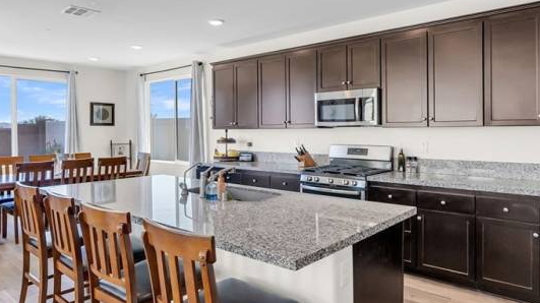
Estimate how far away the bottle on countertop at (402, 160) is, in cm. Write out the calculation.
Edges: (402, 148), (402, 172)
True span ≈ 25.1 cm
Span in the image = 172 - 148 = 24 px
Focal length ≈ 390 px
Depth = focal length · true span / span in the image = 390 · 25.1 / 24 = 407.9 cm
